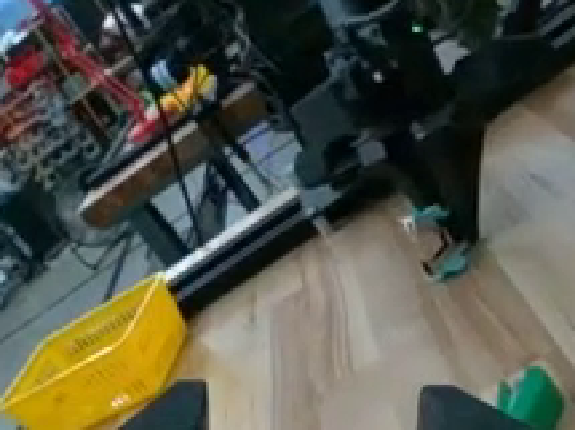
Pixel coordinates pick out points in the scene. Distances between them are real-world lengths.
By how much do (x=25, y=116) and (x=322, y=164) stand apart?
13.294ft

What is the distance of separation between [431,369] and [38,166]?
4178 mm

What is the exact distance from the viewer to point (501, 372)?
1.407 ft

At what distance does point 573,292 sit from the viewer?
1.481ft

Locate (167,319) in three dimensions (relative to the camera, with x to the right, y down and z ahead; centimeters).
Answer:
(-10.2, 8.9, 72.5)

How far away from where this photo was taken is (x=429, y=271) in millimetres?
560

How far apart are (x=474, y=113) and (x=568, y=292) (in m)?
0.14

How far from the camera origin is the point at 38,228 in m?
4.41

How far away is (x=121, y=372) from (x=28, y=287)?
3908 mm

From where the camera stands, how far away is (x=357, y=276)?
632 mm

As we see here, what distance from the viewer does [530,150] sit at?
62.9 cm

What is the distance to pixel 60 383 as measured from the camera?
0.67 m

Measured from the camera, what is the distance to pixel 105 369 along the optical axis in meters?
0.66

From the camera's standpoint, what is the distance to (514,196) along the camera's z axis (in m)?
0.59

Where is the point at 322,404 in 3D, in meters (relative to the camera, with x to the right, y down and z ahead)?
(0.020, 0.113, 0.510)

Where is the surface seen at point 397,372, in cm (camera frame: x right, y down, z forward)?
(6.1, 9.0, 48.7)

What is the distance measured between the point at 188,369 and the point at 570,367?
354 mm

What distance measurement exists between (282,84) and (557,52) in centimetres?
22.8
